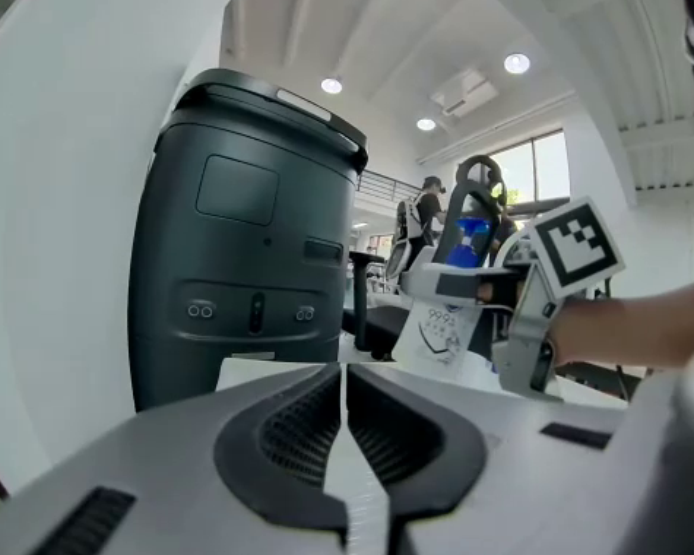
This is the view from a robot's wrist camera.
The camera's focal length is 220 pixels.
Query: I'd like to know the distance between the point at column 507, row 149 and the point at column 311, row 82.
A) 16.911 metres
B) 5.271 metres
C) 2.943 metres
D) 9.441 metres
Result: B
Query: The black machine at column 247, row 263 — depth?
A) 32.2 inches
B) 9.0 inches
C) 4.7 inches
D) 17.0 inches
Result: D
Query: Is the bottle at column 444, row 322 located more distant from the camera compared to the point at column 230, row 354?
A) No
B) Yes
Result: A
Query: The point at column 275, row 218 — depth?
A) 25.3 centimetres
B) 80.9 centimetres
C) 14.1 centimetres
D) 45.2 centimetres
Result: D
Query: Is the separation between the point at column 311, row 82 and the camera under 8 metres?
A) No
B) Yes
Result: B
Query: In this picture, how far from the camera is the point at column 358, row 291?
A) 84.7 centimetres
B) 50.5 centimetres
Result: A
